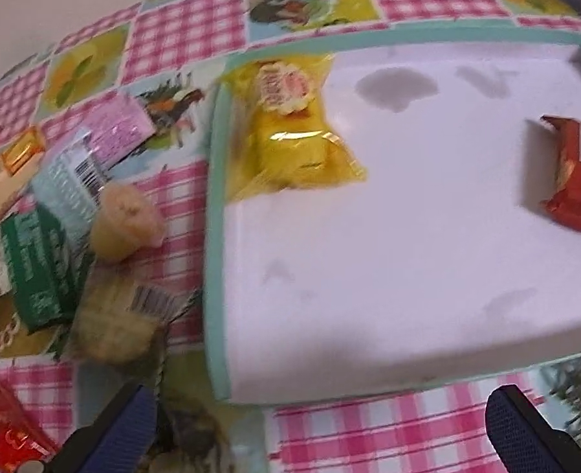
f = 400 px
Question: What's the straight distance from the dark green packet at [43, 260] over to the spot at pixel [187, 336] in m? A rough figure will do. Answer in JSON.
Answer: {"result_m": 0.10}

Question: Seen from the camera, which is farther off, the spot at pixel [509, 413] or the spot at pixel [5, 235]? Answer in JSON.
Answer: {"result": "spot at pixel [5, 235]"}

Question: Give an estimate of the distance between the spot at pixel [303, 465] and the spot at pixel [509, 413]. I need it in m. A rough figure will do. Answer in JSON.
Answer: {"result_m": 0.11}

